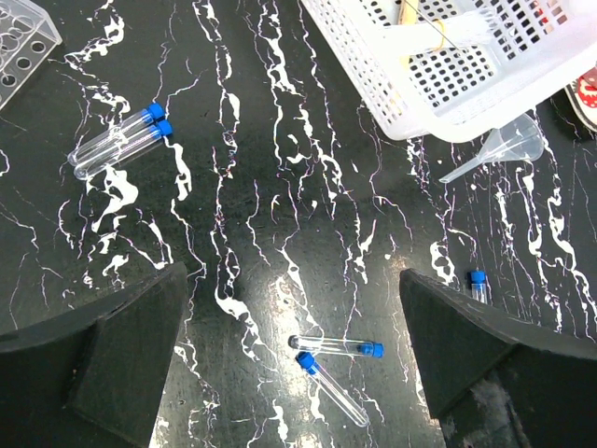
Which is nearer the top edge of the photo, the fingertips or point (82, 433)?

the fingertips

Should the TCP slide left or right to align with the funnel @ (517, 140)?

right

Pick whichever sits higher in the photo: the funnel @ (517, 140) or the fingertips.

the funnel @ (517, 140)

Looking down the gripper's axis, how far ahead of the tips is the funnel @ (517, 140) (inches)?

9.2 inches

